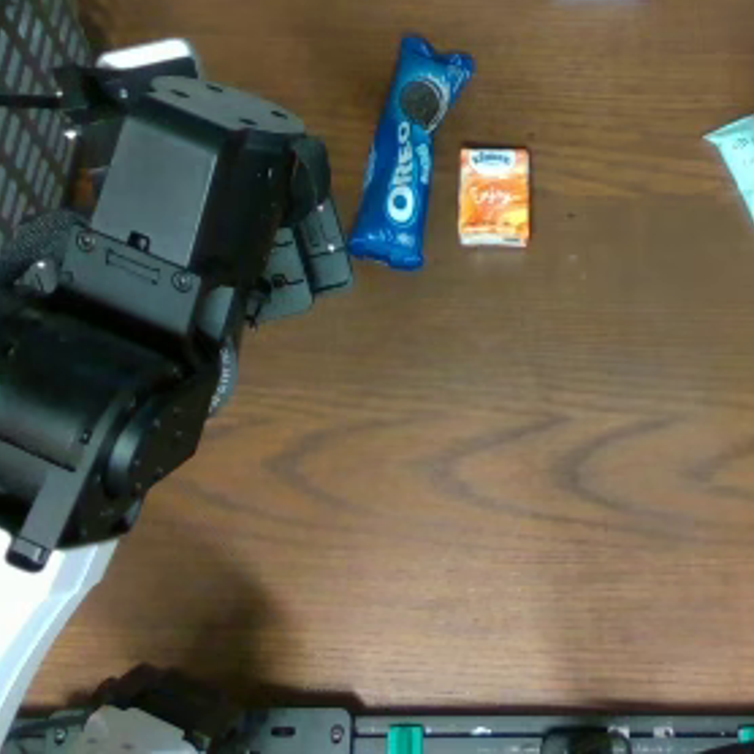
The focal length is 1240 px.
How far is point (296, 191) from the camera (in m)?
0.574
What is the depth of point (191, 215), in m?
0.415
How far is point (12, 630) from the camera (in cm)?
37.8
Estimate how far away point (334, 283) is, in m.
0.584
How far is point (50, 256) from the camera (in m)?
0.563
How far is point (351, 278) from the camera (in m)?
0.584
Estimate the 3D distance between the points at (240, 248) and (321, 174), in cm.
13.2
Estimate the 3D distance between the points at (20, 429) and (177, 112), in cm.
11.4
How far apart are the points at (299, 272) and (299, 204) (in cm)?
3.5
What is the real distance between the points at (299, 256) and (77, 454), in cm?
19.5
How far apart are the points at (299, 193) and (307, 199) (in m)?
0.004
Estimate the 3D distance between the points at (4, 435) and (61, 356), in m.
0.029
